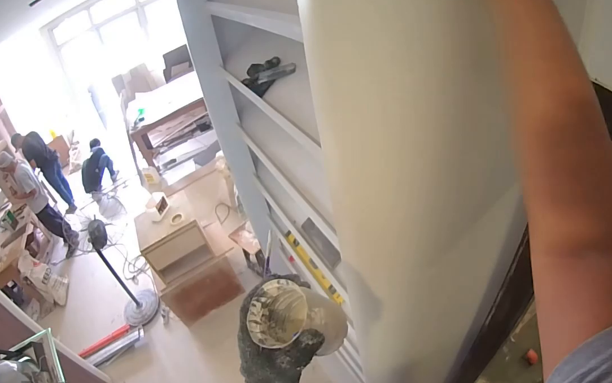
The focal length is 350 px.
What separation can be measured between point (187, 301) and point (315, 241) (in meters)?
1.575

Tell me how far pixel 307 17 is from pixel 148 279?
2.836m

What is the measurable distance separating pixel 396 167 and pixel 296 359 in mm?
240

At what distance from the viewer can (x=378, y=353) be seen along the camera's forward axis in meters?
0.692

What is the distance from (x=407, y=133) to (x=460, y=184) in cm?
10.3

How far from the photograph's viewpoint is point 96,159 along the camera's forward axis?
3.559 meters

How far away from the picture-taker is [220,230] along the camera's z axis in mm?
2520

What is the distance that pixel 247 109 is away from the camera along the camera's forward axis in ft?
4.386

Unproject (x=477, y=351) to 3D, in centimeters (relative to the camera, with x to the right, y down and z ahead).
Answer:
(57.4, 53.6, 97.7)

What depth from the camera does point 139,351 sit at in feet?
7.464

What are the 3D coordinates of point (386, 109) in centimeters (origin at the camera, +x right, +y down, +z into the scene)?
(8.0, -8.5, 34.3)

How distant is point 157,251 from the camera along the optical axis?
2.044m

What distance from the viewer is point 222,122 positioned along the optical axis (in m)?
1.288

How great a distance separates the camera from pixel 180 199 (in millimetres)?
2216

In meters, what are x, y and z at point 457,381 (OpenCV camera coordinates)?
(0.596, 0.761, 1.142)

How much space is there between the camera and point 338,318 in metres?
0.379
